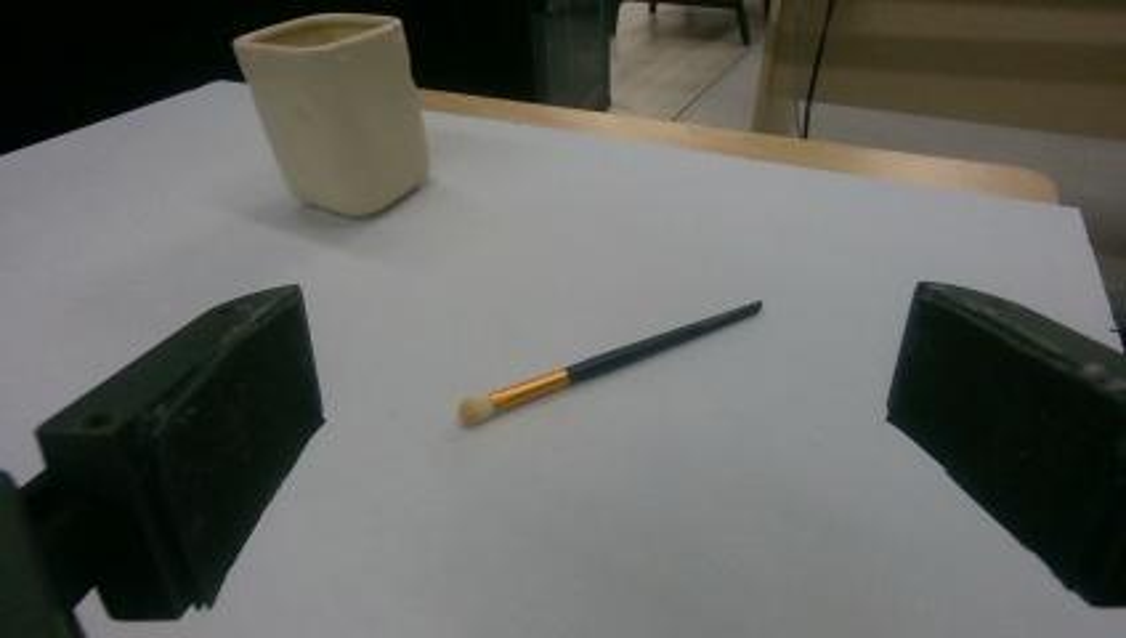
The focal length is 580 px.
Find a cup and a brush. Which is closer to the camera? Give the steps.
Cup: at (338, 110), depth ≈ 33.3 cm
Brush: at (612, 362), depth ≈ 26.1 cm
Depths: 26.1 < 33.3
Closer to the camera: brush
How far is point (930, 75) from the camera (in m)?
1.31
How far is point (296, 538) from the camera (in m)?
0.21
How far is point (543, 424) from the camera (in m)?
0.24
